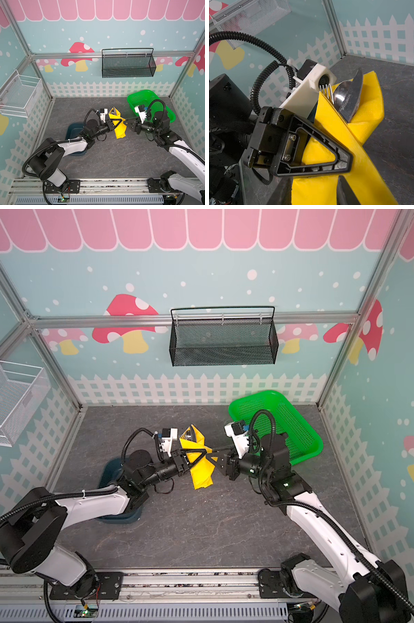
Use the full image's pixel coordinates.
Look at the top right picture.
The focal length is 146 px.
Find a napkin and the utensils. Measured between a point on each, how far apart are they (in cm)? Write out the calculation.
Napkin: pixel (334, 123), depth ≈ 15.7 cm
Utensils: pixel (347, 101), depth ≈ 15.9 cm
Gap in the image plane ≈ 2.7 cm
Depth gap = 15.9 - 15.7 = 0.2 cm
Total distance = sqrt(gap in the image plane^2 + depth gap^2) = sqrt(2.7^2 + 0.2^2) = 2.7 cm
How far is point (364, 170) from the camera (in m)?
0.12
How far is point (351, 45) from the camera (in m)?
0.81
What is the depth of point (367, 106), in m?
0.16
